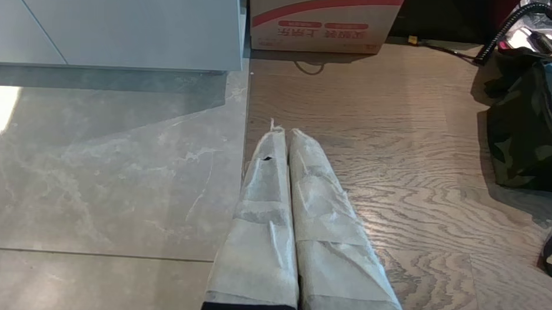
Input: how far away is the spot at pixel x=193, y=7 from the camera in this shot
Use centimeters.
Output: Approx. 60.7 centimeters
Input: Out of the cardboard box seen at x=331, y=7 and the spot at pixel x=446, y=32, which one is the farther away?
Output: The spot at pixel x=446, y=32
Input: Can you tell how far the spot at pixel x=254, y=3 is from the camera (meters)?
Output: Approx. 0.789 meters
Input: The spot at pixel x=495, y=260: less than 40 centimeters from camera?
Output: Nope
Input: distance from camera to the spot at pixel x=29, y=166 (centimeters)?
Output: Approx. 76.0 centimeters
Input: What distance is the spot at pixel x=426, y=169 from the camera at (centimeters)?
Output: Approx. 81.2 centimeters
